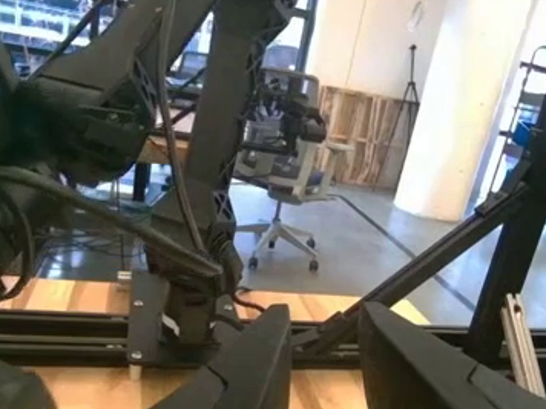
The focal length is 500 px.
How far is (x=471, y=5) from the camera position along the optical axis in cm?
418.7

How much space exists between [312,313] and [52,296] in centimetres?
33.0

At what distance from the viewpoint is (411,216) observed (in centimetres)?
469.4

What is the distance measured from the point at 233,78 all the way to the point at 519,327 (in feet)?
1.392

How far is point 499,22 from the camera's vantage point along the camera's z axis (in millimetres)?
4157

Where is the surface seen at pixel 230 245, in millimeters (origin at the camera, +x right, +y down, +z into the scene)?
(-42, 42, 498)

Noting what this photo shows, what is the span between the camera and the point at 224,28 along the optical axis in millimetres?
454

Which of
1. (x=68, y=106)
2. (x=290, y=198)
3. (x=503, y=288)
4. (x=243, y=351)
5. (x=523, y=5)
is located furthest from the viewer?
(x=523, y=5)

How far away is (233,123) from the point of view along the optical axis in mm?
469

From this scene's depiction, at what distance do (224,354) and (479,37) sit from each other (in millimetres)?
4687

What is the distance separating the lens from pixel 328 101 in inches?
199.48

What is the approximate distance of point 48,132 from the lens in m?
0.276

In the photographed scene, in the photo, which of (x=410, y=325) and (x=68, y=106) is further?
(x=68, y=106)

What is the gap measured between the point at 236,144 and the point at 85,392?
26.9 cm

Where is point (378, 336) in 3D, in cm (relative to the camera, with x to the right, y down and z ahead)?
(1.9, 2.4, 8.7)

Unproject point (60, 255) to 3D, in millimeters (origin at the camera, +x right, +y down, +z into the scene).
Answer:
(-945, 227, 2217)

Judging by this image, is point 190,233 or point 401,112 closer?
point 190,233

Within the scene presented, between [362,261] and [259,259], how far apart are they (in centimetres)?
74.0

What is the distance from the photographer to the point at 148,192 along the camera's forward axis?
3087 mm

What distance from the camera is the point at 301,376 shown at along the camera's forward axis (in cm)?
52.9

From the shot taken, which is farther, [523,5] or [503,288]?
[523,5]

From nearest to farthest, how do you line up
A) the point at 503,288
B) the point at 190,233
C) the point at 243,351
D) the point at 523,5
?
the point at 243,351 → the point at 190,233 → the point at 503,288 → the point at 523,5

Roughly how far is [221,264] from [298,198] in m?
2.453
